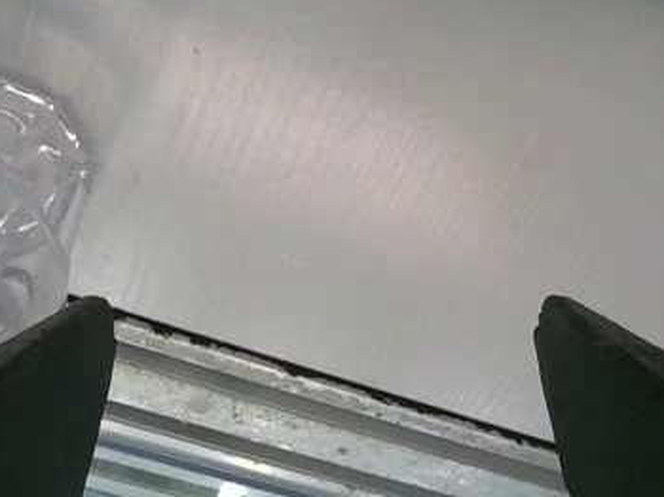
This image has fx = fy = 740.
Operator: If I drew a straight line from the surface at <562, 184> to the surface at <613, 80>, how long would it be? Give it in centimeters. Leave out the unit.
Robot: 3.7
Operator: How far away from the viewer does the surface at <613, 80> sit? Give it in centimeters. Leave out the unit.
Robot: 22.4
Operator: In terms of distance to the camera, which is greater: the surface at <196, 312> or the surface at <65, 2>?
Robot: surface at <196, 312>
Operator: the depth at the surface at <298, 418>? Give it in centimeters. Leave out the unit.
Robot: 29.4
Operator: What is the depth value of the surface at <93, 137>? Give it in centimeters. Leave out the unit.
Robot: 22.9
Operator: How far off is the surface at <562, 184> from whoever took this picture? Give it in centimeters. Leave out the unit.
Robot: 24.3
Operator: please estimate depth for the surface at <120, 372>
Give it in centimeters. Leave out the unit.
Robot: 27.8
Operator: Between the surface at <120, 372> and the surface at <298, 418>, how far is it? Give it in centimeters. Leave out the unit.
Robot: 7.1
